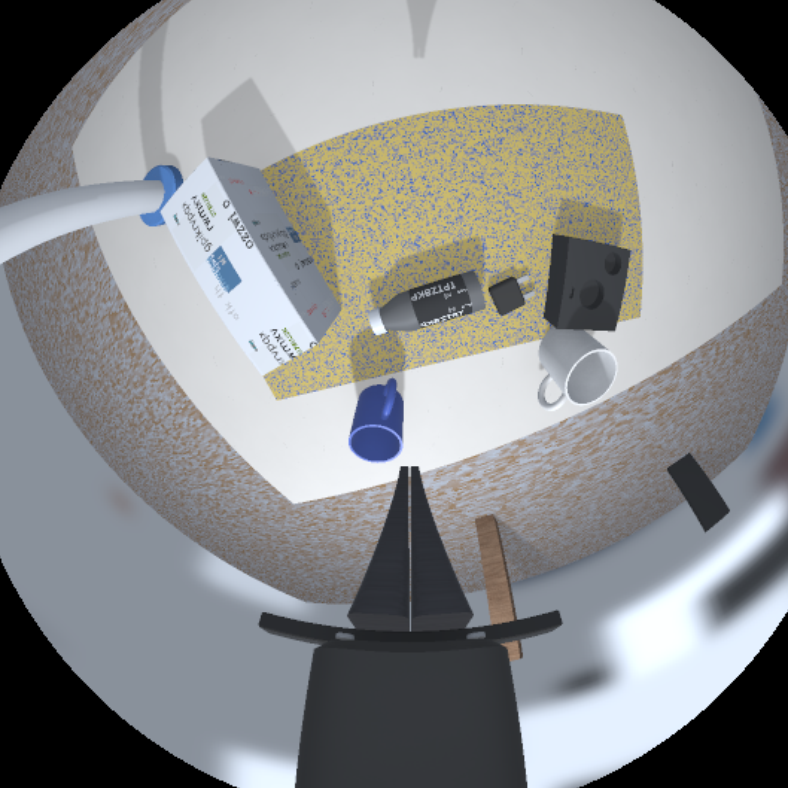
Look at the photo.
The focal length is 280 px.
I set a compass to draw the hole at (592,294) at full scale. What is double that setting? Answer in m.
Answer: 0.039
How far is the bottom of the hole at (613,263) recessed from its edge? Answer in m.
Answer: 0.013
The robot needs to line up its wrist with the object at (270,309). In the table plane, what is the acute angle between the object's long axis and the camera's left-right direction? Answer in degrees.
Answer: 62
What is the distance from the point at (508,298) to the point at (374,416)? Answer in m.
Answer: 0.211
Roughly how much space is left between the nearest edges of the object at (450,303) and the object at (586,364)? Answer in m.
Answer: 0.107
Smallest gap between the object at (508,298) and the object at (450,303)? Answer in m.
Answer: 0.015
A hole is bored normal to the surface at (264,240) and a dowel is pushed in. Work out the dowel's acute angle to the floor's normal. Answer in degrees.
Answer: 90
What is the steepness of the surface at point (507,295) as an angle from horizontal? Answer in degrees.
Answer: 0
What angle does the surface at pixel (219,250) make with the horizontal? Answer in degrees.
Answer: 0
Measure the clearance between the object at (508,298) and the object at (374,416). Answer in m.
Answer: 0.150
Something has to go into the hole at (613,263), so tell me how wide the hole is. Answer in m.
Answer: 0.029
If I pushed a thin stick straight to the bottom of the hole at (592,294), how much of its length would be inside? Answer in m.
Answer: 0.013
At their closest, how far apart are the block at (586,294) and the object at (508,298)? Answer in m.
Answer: 0.020
